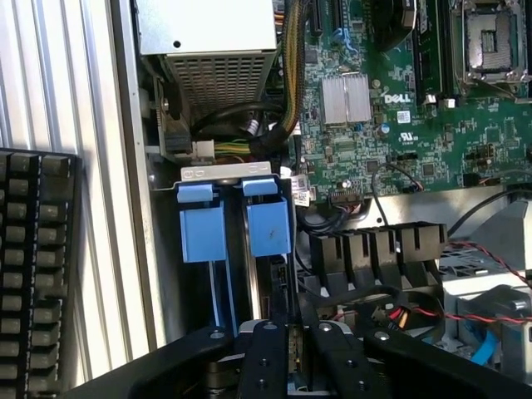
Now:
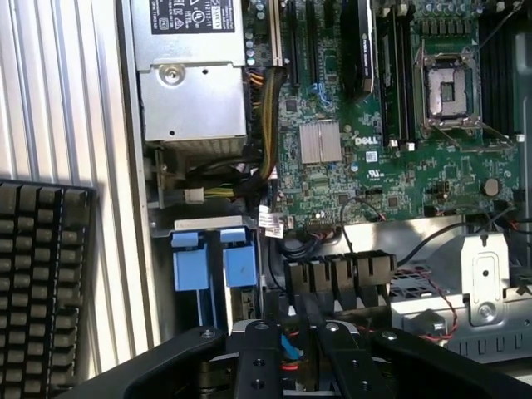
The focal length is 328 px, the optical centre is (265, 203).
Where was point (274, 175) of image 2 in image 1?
[297, 131]
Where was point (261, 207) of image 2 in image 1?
[283, 169]
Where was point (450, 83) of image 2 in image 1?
[492, 31]
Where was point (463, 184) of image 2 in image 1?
[506, 148]
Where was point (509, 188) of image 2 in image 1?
out of view
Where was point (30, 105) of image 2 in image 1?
out of view
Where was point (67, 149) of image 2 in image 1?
[46, 110]
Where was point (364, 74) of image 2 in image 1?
[405, 6]
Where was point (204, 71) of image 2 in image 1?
out of view
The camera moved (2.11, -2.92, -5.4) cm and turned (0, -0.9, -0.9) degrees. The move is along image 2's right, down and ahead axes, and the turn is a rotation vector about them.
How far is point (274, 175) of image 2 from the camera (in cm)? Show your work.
Match in image 1: (297, 131)
Lens distortion: small
Without the rotation = (297, 131) rotated by (0, 0.9, 0.9) degrees = (303, 131)
Disparity in y = 131 - 175 = -44 px
Pixels from centre = 131 - 203 = -72 px
Depth = (focal length · move down - pixels from centre · move ahead) / disparity = (328 · (-2.92) - (-72) · (-5.4)) / (-44) = (-957.76 - 388.8) / (-44) = -1346.56 / (-44) = 30.6 cm
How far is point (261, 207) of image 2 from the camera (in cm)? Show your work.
Match in image 1: (283, 169)
Lens distortion: small
Without the rotation = (283, 169) rotated by (0, 0.9, 0.9) degrees = (289, 169)
Disparity in y = 169 - 207 = -38 px
Pixels from centre = 169 - 203 = -34 px
Depth = (focal length · move down - pixels from centre · move ahead) / disparity = (328 · (-2.92) - (-34) · (-5.4)) / (-38) = (-957.76 - 183.6) / (-38) = -1141.36 / (-38) = 30.0 cm
